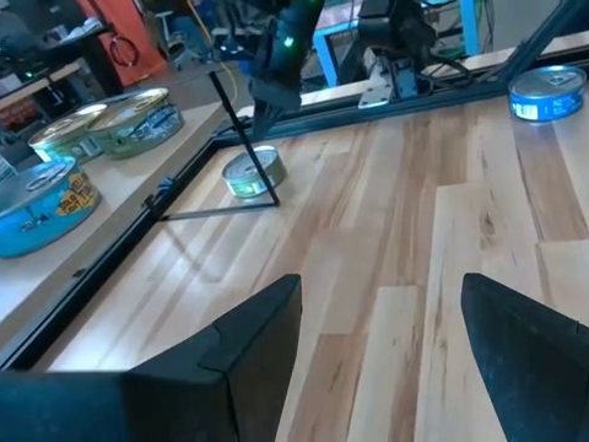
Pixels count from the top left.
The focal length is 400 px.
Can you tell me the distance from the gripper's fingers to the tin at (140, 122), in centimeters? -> Approximately 34.4 cm.
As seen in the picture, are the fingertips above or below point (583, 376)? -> In the picture, the fingertips are above point (583, 376).
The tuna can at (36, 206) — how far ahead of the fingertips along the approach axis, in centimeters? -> Roughly 16.2 cm ahead of the tips.
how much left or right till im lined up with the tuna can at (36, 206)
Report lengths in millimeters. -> Estimate: 228 mm to the left.
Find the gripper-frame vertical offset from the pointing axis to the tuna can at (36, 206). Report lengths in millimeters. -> It's 26 mm down in the gripper's frame.
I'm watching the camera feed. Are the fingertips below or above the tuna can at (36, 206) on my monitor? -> In the picture, the fingertips are below the tuna can at (36, 206).
